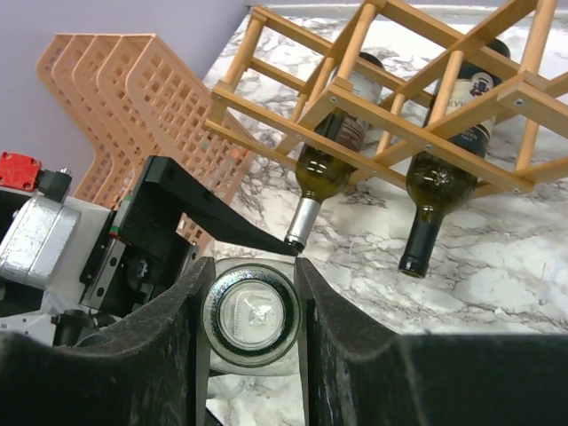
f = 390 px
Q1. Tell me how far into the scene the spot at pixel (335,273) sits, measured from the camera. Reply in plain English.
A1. It's about 54.1 cm away.

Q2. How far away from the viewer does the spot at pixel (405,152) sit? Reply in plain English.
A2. It's 42.1 cm away.

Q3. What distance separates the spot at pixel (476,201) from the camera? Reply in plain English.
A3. I'd estimate 49.2 cm.

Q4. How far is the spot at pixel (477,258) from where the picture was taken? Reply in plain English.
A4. 46.4 cm from the camera.

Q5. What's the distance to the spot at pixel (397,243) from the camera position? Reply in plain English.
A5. Close to 51.8 cm.

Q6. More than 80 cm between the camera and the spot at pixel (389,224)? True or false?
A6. false

